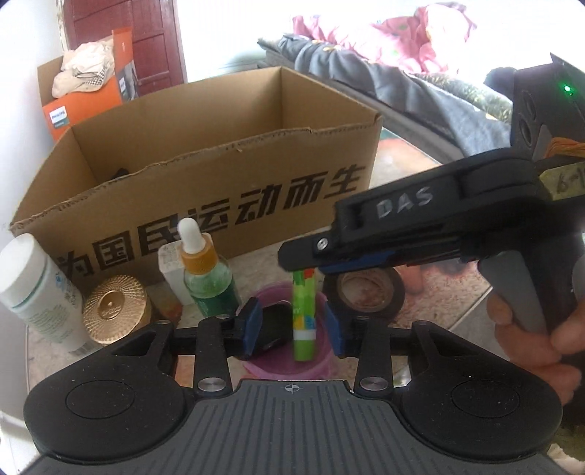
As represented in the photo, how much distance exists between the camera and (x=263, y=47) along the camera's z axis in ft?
3.56

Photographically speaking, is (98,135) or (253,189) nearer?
(253,189)

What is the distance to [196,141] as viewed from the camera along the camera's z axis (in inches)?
12.89

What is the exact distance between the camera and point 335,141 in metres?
0.17

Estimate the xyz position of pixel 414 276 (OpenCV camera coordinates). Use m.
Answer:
(0.102, 0.029, 0.216)

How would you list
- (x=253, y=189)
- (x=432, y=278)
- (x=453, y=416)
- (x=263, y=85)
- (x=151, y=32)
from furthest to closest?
(x=151, y=32) > (x=263, y=85) > (x=432, y=278) > (x=253, y=189) > (x=453, y=416)

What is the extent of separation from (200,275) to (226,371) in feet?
0.28

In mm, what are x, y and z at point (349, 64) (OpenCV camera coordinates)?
(140, -442, 574)

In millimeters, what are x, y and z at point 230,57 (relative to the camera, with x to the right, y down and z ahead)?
(-453, -1310, 1608)

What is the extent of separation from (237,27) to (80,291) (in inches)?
79.14

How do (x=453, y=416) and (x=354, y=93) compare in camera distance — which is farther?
(x=354, y=93)

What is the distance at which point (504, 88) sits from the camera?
0.51 metres

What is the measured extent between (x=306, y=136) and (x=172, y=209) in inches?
3.61

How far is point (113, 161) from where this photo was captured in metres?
0.29

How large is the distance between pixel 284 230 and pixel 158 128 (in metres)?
0.22

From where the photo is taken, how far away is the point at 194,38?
4.586 ft

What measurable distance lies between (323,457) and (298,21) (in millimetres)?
1190

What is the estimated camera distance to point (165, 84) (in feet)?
5.06

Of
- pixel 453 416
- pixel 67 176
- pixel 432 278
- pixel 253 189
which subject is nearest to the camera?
pixel 453 416

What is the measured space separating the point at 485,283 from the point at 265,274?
0.660 feet

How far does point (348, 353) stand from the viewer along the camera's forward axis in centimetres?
9.3

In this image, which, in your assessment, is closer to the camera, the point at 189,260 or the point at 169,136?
the point at 189,260

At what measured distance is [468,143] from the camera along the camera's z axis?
1.110 ft
